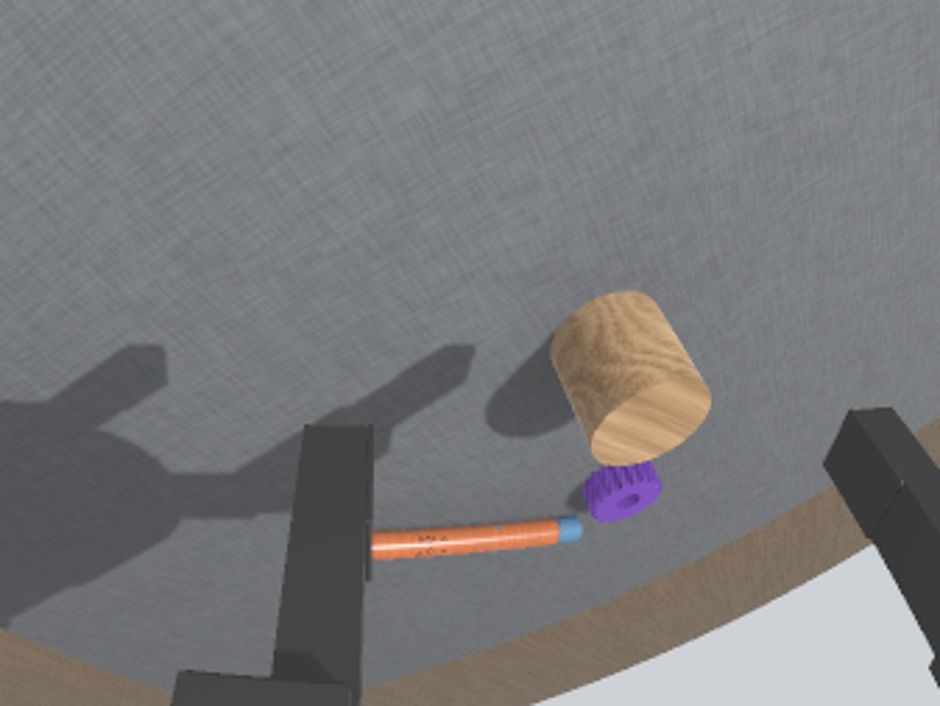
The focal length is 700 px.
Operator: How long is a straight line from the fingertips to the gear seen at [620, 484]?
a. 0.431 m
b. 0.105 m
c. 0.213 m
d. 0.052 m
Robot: c
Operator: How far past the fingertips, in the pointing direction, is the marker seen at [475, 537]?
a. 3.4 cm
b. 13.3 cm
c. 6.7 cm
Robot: b
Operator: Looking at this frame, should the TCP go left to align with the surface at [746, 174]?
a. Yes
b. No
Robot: b
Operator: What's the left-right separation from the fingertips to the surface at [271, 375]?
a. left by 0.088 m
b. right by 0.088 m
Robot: a
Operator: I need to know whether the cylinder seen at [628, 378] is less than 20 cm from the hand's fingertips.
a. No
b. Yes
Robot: b
